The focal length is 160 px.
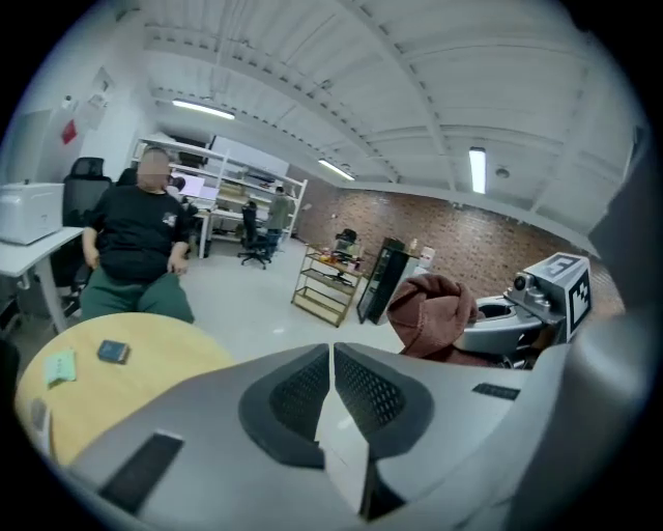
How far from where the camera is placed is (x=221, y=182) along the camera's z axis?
3619 mm

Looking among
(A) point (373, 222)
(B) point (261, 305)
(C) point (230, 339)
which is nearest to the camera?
(C) point (230, 339)

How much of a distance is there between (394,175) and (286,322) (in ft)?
19.254

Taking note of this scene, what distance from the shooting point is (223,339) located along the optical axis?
4.992 ft

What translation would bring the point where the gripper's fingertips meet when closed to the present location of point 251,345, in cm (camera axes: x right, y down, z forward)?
(-101.2, 93.1, 151.1)

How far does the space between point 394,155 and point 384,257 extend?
337.4cm

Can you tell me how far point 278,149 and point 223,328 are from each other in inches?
246.19

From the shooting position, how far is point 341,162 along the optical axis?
5.844 m

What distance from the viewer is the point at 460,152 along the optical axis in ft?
8.100

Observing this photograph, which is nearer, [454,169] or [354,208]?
[454,169]

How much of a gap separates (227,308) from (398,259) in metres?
2.887

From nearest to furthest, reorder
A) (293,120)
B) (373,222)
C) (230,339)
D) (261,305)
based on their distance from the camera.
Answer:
1. (230,339)
2. (261,305)
3. (293,120)
4. (373,222)

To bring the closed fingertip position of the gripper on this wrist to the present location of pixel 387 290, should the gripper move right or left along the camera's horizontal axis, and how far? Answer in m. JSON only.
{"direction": "right", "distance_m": 0.963}

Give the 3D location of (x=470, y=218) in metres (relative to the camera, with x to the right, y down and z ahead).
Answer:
(4.042, -1.363, 3.681)

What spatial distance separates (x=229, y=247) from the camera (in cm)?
433.5

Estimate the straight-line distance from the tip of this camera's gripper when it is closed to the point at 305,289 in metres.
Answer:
3.066

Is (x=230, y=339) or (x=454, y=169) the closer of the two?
(x=230, y=339)

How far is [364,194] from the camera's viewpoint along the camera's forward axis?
6.700 m

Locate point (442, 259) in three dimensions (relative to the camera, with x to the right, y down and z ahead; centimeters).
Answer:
(332.4, -13.1, 425.6)

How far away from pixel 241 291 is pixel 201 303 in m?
0.750

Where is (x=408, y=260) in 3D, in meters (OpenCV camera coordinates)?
(1.279, -0.056, 2.560)

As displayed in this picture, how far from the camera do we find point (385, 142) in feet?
11.348

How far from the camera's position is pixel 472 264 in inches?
141.79

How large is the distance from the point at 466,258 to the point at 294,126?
6.522 m

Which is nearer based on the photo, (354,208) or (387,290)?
(387,290)

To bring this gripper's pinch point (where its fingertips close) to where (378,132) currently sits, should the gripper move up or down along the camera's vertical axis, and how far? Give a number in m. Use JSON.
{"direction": "up", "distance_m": 3.310}

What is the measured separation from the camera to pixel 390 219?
5725mm
